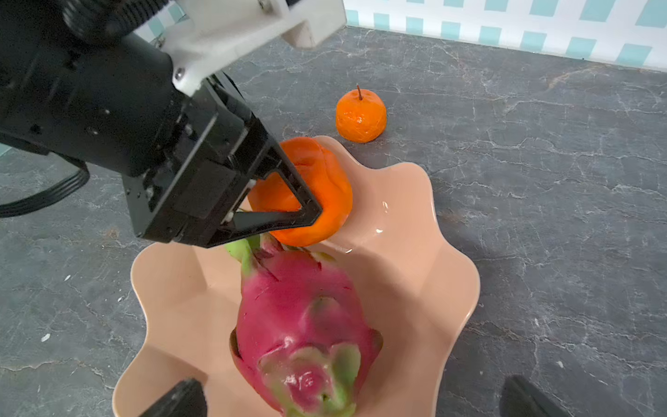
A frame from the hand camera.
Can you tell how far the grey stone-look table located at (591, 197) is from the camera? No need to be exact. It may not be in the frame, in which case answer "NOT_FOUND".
279 mm.

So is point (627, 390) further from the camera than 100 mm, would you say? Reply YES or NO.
YES.

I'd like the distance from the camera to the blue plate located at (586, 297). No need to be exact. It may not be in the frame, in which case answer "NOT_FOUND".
NOT_FOUND

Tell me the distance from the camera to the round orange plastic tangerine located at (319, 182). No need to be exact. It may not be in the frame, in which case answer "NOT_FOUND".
214 mm.

